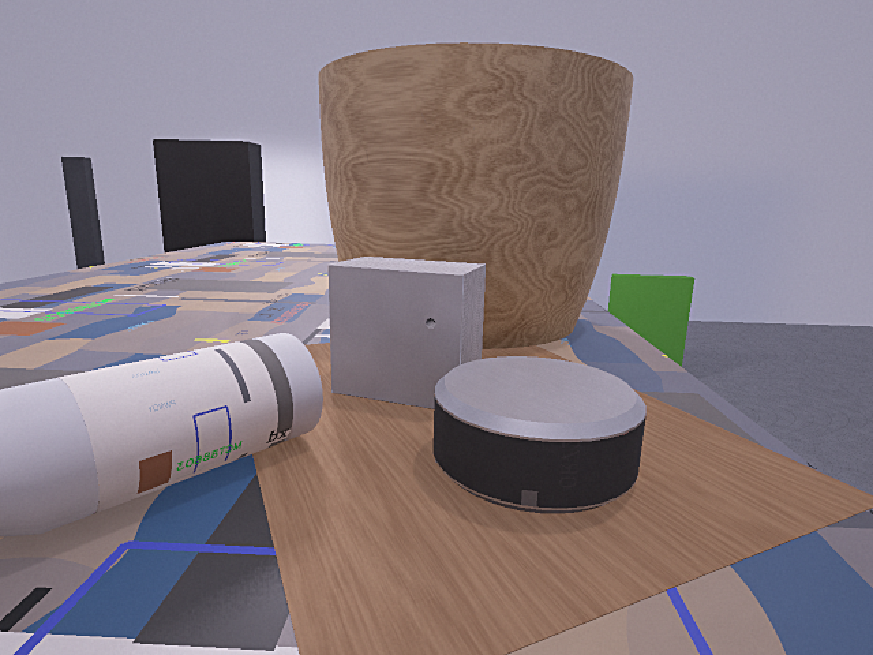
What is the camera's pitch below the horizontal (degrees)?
14
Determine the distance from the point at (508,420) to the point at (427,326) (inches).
4
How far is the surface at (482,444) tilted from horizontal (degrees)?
90
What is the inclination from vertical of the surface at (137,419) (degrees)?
30
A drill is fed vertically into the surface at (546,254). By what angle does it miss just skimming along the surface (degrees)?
10
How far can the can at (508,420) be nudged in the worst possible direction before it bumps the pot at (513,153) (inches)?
4
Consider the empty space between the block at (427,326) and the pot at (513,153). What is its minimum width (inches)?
2
